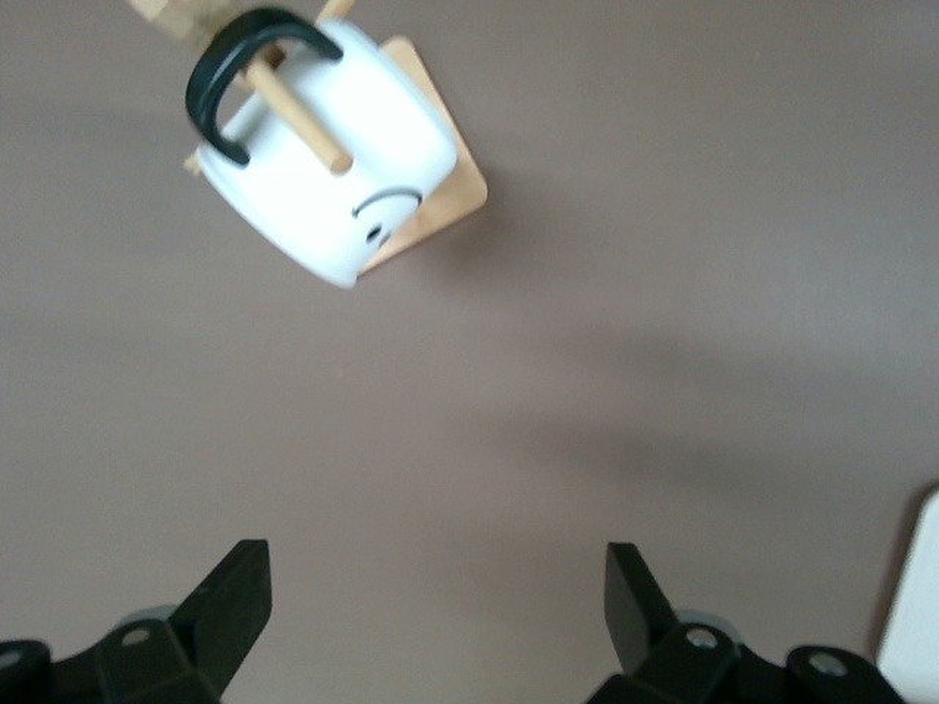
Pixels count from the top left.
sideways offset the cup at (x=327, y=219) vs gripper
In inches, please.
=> left 2.1 inches
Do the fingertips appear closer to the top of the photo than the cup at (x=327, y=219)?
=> no
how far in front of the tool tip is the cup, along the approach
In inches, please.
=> 3.8 inches
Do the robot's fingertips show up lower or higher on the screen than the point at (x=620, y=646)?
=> higher
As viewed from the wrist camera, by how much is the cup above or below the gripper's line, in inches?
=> up 4.5 inches
